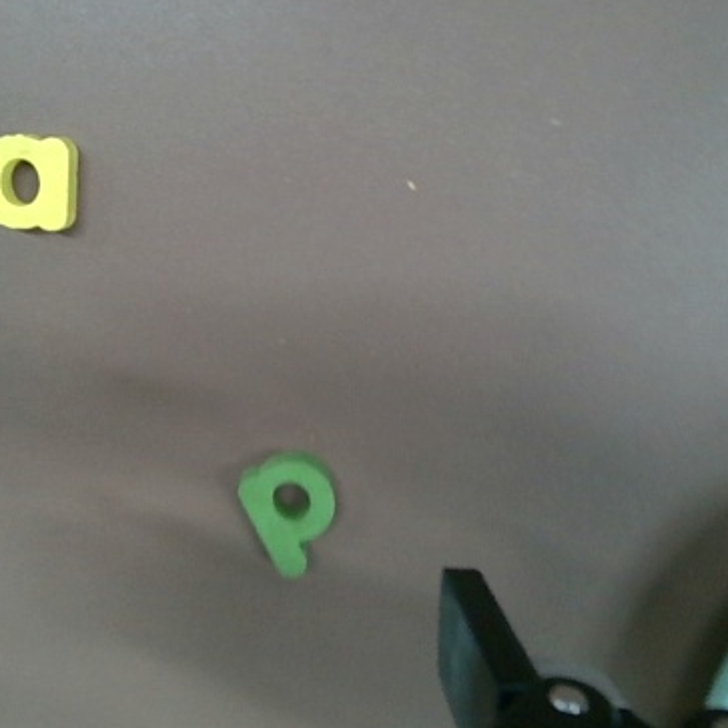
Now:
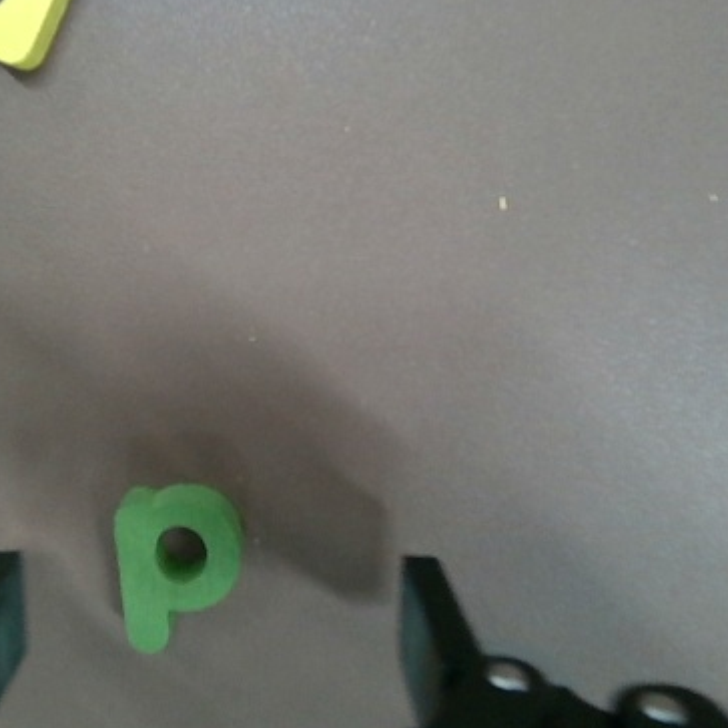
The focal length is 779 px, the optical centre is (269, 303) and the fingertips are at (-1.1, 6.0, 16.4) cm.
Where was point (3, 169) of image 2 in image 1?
[77, 296]
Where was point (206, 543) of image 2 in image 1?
[306, 489]
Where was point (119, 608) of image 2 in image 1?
[264, 552]
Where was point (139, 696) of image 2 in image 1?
[303, 610]
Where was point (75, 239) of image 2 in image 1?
[139, 321]
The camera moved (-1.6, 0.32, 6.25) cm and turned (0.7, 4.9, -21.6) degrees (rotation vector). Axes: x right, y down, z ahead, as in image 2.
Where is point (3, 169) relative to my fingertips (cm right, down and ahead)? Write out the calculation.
Same point in image 1: (77, 296)
Lens distortion: small
Corrected for the turn = (77, 296) rotated by (-0.7, -4.9, 21.6) degrees = (21, 221)
Disparity in y = 221 - 169 = 52 px
Pixels from centre = 221 - 303 = -82 px
Depth = (focal length · move down - pixels from centre · move ahead) / disparity = (779 · 0.32 - (-82) · 6.25) / 52 = (249.28 - (-512.5)) / 52 = 761.78 / 52 = 14.6 cm
Right of the camera = (x - centre x) · depth / focal length = (3 - 269) · 14.6 / 779 = -5.0 cm
Down from the camera = (y - centre y) · depth / focal length = (169 - 303) · 14.6 / 779 = -2.5 cm
Offset = (right, down, depth) - fingertips = (-5.0, -2.5, 14.6) - (-1.1, 6.0, 16.4) = (-3.9, -8.5, -1.8) cm
Between the fingers? no
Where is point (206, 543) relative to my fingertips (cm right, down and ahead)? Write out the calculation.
Same point in image 1: (306, 489)
Lens distortion: small
Corrected for the turn = (306, 489) rotated by (-0.7, -4.9, 21.6) degrees = (168, 488)
Disparity in y = 488 - 543 = -55 px
Pixels from centre = 488 - 303 = 185 px
Depth = (focal length · move down - pixels from centre · move ahead) / disparity = (779 · 0.32 - 185 · 6.25) / (-55) = (249.28 - 1156.25) / (-55) = -906.97 / (-55) = 16.5 cm
Right of the camera = (x - centre x) · depth / focal length = (206 - 269) · 16.5 / 779 = -1.3 cm
Down from the camera = (y - centre y) · depth / focal length = (543 - 303) · 16.5 / 779 = 5.1 cm
Offset = (right, down, depth) - fingertips = (-1.3, 5.1, 16.5) - (-1.1, 6.0, 16.4) = (-0.2, -0.9, 0.1) cm
Between the fingers? yes
